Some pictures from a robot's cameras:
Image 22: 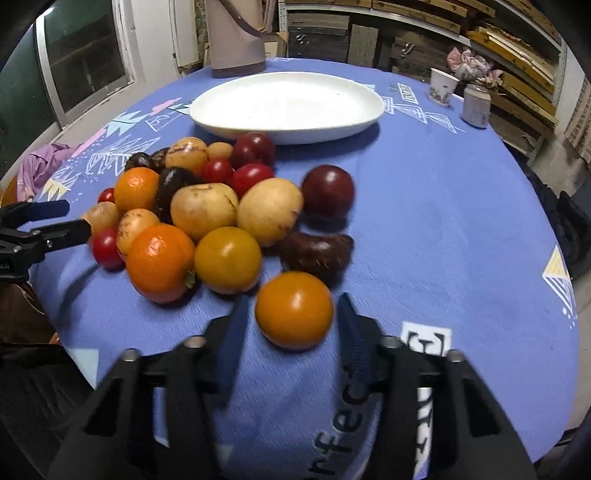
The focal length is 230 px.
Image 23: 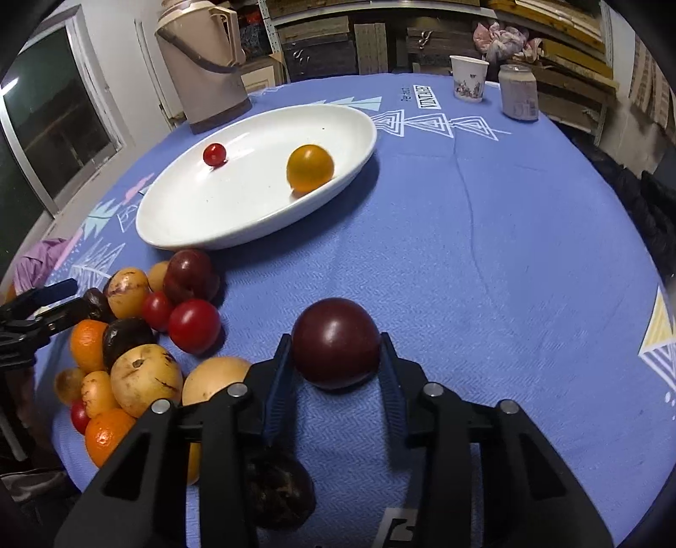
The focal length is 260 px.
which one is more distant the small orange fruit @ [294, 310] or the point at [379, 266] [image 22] the point at [379, 266]
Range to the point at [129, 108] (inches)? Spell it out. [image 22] fifteen inches
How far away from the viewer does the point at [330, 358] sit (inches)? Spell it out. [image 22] four inches
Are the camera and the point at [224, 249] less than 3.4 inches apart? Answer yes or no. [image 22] no
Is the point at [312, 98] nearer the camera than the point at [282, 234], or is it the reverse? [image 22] the point at [282, 234]
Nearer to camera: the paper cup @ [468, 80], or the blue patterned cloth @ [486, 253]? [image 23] the blue patterned cloth
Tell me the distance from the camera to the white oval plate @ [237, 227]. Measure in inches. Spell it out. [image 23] six inches
